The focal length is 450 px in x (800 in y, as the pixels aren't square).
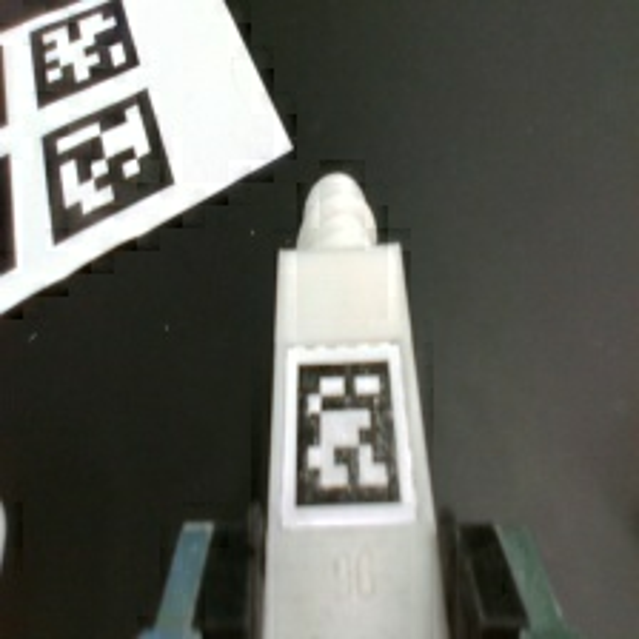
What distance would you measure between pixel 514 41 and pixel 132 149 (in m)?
0.188

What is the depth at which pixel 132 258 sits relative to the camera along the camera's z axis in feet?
0.564

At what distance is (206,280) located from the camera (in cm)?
16.7

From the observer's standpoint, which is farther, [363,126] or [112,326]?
[363,126]

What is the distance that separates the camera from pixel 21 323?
0.160 meters

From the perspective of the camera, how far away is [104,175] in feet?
0.627

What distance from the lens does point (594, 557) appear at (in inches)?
4.91

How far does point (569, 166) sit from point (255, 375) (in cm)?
14.0

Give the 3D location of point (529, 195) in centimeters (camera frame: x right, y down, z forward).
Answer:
(8.3, -2.7, 18.3)

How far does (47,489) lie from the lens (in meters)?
0.135

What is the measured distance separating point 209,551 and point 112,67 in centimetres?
19.3

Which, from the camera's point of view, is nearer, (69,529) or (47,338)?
(69,529)

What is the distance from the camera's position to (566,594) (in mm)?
121

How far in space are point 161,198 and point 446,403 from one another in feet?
0.399

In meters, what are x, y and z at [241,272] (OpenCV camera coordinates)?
(-0.031, -0.009, 0.169)

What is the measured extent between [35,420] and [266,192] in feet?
0.306

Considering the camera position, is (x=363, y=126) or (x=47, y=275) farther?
(x=363, y=126)

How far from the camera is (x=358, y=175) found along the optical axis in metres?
0.190

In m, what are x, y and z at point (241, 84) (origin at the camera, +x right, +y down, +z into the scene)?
(-0.040, -0.063, 0.219)

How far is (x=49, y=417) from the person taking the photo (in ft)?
0.473

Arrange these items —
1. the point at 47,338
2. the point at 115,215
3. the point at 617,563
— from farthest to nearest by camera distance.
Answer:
the point at 115,215
the point at 47,338
the point at 617,563

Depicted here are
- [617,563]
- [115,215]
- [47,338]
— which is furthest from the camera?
[115,215]
